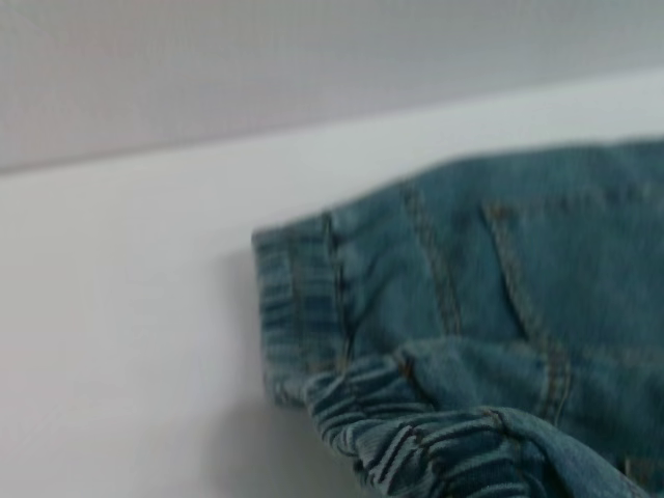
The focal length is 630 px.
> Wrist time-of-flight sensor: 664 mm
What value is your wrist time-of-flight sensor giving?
My wrist time-of-flight sensor reads 664 mm.
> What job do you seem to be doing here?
I seem to be handling a denim garment on a white surface, perhaps to fold it or lay it out.
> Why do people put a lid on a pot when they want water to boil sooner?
The lid traps heat and steam, so the water warms up faster.
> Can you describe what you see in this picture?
A blue denim garment with a gathered elastic waistband and visible stitching lies on a plain white surface.
> need distance the shorts at [302, 312] to the table at [126, 312]
In centimeters, please.
roughly 10.9 centimetres
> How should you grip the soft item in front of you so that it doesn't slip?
Pinch a thick fold firmly
